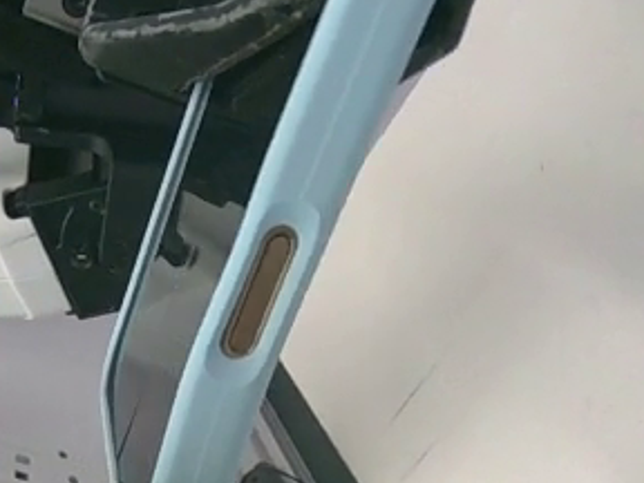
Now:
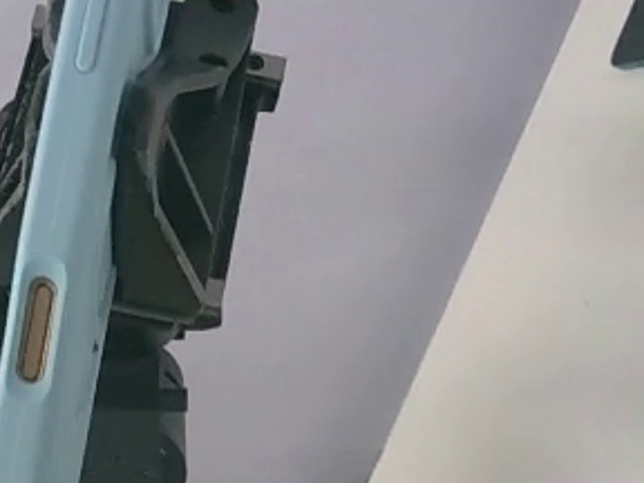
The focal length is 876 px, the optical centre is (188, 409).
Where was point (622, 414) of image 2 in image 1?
[556, 293]
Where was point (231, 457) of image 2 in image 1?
hidden
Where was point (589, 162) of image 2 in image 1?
[578, 4]
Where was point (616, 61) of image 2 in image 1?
out of view
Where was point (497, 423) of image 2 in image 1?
[419, 271]
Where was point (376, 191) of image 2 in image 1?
out of view
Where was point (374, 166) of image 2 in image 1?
out of view
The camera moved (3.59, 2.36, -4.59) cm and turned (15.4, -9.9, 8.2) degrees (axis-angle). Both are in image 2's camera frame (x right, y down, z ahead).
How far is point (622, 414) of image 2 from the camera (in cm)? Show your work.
Match in image 1: (556, 293)
Lens distortion: small
Corrected for the turn = (556, 293) rotated by (-15.4, 9.9, -8.2) degrees = (741, 462)
Shift in x = 741 − 622 = 119 px
Pixels from centre = 741 − 188 = 553 px
Depth = (focal length × move right − pixels from centre × move ahead) ÷ shift = (876 × 3.59 − 553 × (-4.59)) ÷ 119 = (3144.84 − (-2538.27)) ÷ 119 = 5683.11 ÷ 119 = 47.8 cm
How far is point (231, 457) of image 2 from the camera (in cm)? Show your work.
Match in image 1: hidden, so can't triangulate
Depth ≈ 81.6 cm
